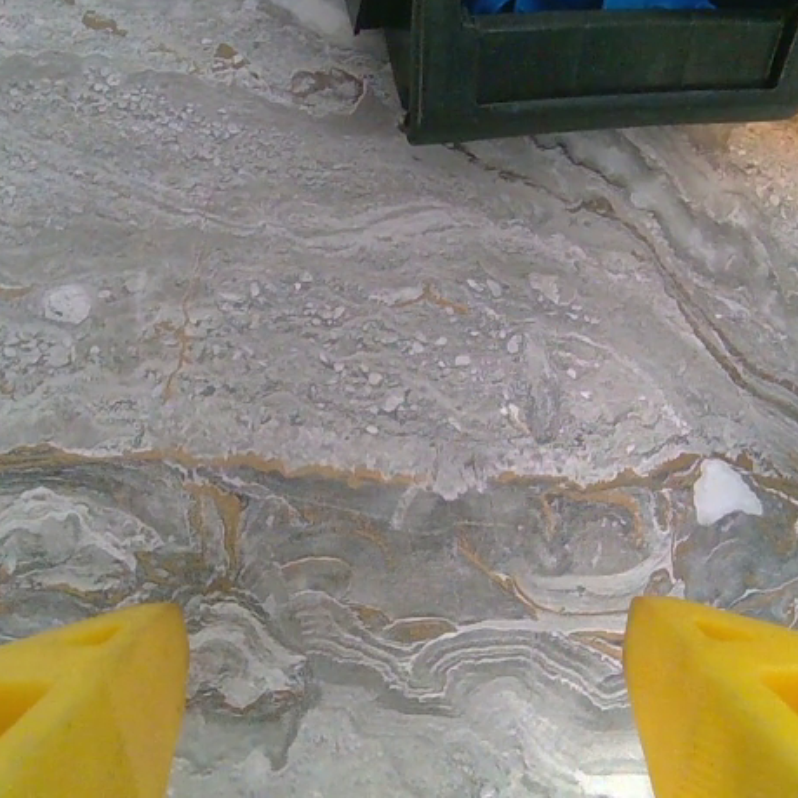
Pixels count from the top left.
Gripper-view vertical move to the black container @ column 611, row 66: up
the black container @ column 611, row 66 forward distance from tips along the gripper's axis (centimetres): 12.3
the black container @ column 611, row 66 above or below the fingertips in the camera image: above
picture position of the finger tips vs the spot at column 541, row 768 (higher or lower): higher
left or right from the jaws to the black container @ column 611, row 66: right
